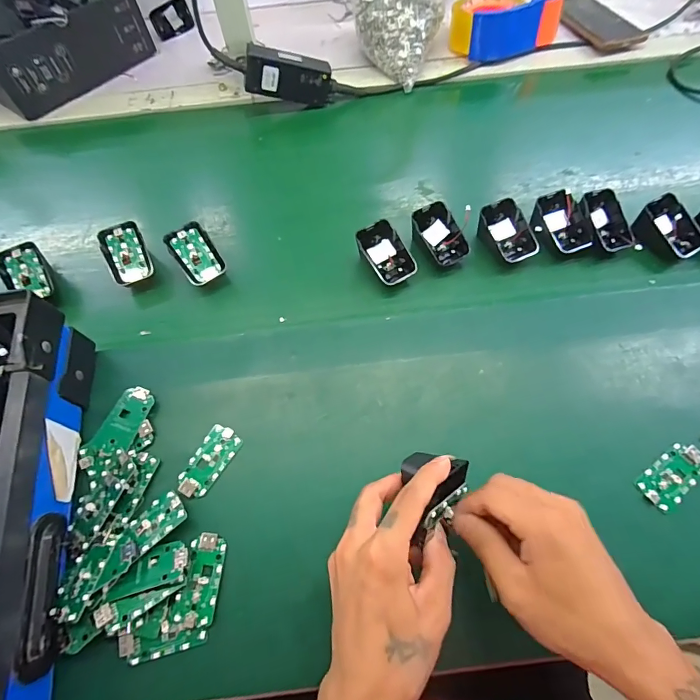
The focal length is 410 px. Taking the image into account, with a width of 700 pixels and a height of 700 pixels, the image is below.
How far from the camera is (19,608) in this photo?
272mm

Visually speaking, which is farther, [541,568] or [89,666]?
[89,666]

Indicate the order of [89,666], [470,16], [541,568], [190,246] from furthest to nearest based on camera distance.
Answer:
[470,16]
[190,246]
[89,666]
[541,568]

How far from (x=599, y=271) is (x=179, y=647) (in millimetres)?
533

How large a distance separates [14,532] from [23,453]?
0.054 meters

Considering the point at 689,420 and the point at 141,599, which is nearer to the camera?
the point at 141,599

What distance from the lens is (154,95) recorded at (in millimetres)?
616

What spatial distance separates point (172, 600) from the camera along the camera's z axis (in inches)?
12.39

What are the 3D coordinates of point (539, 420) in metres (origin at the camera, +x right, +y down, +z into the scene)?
(0.173, 0.064, 0.369)

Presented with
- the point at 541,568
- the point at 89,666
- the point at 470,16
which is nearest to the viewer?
the point at 541,568

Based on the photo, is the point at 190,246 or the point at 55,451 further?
the point at 190,246

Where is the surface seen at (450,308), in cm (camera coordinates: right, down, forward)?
(10.8, -4.5, 43.9)

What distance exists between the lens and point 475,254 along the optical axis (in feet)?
1.533

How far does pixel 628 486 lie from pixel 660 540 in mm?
43

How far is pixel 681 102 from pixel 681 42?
140mm

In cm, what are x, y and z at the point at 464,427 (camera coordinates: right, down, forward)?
(10.5, 7.1, 37.3)

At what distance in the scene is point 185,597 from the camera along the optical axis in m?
0.315

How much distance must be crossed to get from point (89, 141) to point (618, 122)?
2.894 ft

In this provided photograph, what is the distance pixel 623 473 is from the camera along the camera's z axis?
0.352m

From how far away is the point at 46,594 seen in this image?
29.3 cm

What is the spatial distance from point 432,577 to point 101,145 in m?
0.822

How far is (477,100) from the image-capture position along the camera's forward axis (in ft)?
2.212

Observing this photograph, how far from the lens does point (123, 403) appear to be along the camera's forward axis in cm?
37.7
